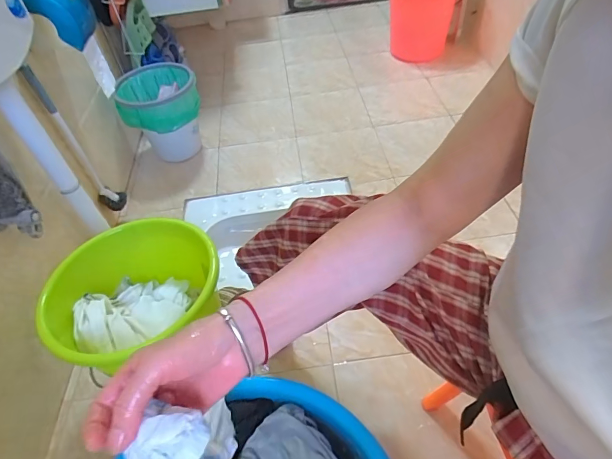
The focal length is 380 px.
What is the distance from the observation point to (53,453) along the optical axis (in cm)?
79.0

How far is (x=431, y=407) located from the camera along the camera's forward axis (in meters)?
0.782

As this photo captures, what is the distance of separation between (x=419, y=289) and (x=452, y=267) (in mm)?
53

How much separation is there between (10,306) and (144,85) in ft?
2.809

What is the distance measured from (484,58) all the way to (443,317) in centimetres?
162.1

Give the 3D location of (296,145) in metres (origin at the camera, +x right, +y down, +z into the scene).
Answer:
(-0.035, -0.316, 1.441)

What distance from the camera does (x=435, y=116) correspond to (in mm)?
1519

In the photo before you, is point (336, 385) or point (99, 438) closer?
point (99, 438)

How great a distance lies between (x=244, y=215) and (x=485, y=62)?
1.297 meters

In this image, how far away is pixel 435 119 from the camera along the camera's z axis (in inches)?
58.78

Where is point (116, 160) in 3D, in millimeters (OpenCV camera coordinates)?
(-600, -218, 1212)

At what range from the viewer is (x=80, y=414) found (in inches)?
33.14

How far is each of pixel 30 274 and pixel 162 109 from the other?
0.628 metres

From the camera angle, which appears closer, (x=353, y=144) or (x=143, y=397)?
(x=143, y=397)

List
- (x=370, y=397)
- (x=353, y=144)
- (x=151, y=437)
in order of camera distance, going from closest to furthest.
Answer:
(x=151, y=437)
(x=370, y=397)
(x=353, y=144)

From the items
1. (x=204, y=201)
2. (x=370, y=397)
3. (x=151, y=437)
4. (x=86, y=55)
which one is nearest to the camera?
(x=151, y=437)

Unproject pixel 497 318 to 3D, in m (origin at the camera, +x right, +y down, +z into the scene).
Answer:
(0.198, 0.092, 0.396)

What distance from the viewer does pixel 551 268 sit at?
0.256 meters

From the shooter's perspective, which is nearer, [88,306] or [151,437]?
[151,437]

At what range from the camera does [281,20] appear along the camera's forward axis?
227.0cm

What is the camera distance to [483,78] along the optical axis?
1.674 m

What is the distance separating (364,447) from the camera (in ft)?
2.025

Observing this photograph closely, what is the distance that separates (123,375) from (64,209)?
810 mm
